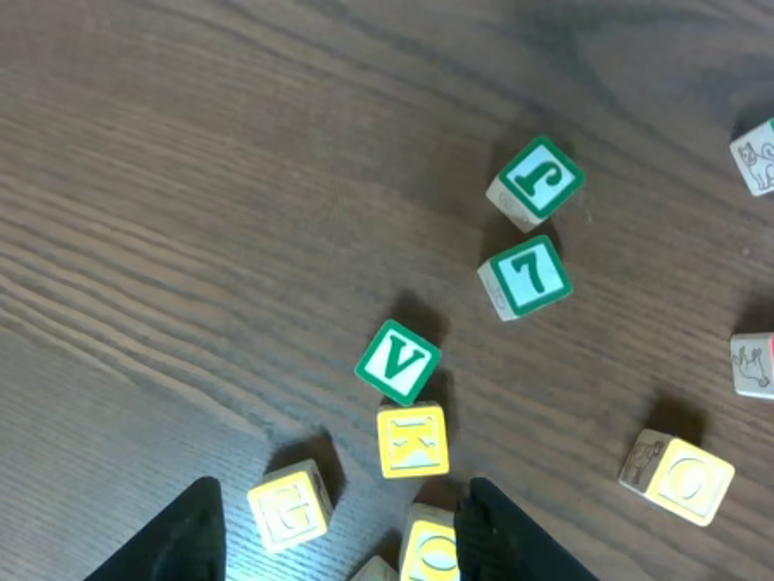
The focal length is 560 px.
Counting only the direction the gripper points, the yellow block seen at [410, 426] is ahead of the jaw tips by 5.3 in.
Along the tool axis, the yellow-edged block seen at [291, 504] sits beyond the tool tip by 4.8 in.
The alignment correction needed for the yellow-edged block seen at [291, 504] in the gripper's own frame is 0.8 in to the left and 4.7 in down.
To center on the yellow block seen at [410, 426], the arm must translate right.
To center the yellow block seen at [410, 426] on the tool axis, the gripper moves 1.3 in to the right and 3.4 in down.
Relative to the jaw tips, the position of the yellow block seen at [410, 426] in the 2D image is higher.
